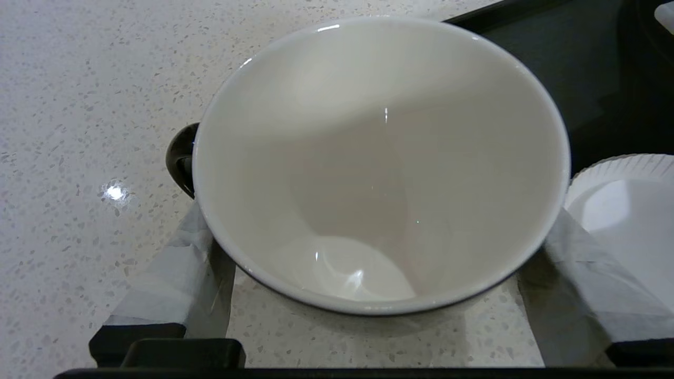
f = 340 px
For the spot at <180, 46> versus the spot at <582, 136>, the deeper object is the spot at <180, 46>.
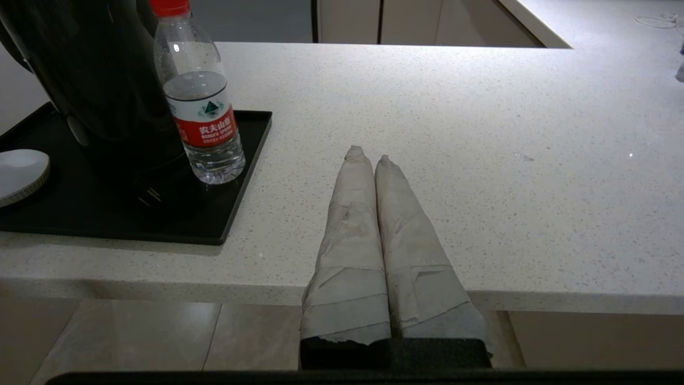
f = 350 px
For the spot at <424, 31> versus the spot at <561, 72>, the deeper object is the spot at <424, 31>.
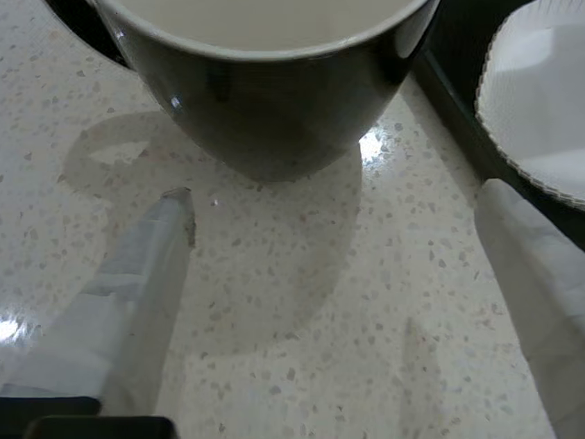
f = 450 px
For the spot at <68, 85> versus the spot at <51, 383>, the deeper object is the spot at <68, 85>.
